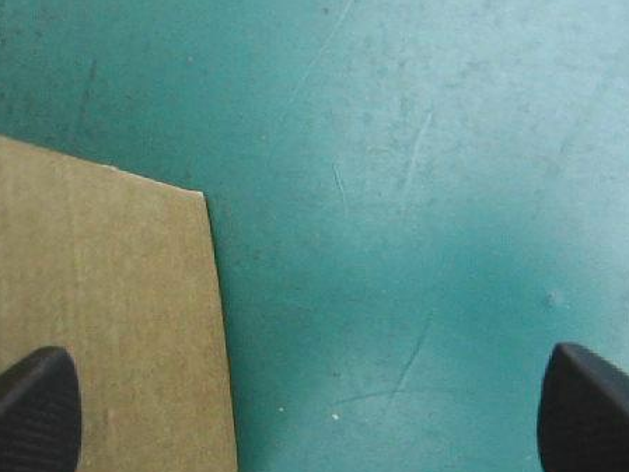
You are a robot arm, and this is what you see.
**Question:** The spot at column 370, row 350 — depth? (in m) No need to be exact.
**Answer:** ~0.23 m

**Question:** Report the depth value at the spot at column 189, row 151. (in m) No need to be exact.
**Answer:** ~0.24 m

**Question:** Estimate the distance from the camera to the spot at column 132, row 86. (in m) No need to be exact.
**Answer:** ~0.25 m

